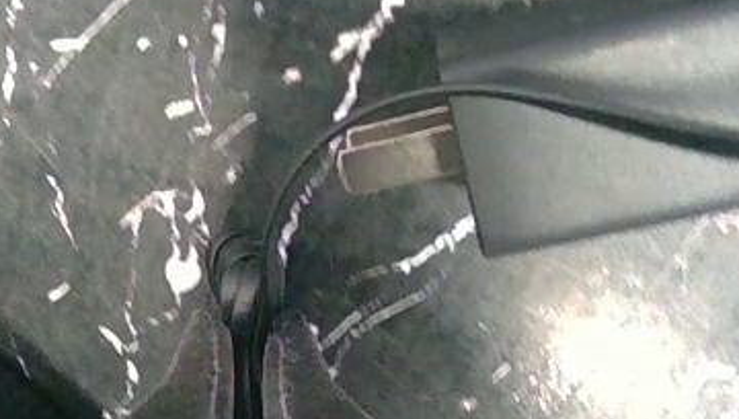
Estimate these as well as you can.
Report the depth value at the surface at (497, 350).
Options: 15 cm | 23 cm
15 cm

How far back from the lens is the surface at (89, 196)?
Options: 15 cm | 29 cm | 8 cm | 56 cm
15 cm

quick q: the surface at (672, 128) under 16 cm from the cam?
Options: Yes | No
Yes

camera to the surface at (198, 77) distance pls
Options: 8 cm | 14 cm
14 cm

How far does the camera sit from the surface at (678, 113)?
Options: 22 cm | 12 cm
12 cm

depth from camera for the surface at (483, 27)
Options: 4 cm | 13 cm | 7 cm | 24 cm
13 cm

